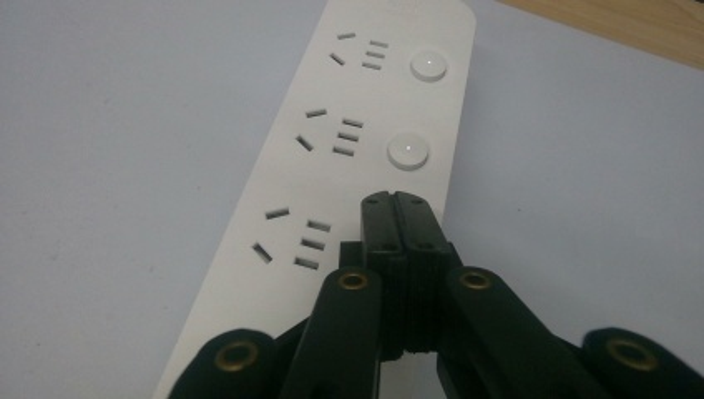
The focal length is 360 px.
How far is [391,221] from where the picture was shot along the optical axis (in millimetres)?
85

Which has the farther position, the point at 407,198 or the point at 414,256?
the point at 407,198

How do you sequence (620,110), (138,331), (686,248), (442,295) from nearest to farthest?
(442,295)
(138,331)
(686,248)
(620,110)

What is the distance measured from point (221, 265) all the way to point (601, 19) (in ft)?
0.886

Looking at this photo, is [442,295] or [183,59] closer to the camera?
[442,295]

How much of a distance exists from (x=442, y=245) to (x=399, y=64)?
0.314 feet

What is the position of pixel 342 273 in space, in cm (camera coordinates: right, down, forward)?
(-0.2, 1.5, 7.4)

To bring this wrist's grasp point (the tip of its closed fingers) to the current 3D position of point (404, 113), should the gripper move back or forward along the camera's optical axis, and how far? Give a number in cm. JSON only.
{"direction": "forward", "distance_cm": 2.4}

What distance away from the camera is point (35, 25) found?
188mm

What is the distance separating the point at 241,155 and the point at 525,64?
15.2cm

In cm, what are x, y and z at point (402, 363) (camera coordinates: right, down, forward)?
(1.2, 3.8, 8.4)

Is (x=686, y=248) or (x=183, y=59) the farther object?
(x=183, y=59)

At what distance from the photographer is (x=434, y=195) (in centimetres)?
12.3

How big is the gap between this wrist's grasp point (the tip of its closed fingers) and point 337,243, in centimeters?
1.5

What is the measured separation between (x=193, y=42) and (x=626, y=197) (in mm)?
221

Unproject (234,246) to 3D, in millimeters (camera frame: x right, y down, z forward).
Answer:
(-36, 15, 113)

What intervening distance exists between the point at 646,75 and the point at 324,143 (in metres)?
0.181

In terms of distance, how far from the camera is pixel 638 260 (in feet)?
0.483

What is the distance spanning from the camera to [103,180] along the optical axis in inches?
6.00

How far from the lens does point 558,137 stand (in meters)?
0.170

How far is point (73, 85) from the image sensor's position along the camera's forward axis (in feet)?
0.567

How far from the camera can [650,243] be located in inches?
5.92

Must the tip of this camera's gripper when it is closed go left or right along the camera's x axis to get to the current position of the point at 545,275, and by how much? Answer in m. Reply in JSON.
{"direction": "right", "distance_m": 0.068}

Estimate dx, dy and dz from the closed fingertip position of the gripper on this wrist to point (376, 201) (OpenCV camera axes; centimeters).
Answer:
(-0.2, -0.6, -1.8)

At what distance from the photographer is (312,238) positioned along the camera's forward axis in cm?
11.4

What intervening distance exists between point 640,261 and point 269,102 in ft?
0.573

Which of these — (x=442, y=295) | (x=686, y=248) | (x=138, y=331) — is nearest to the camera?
(x=442, y=295)
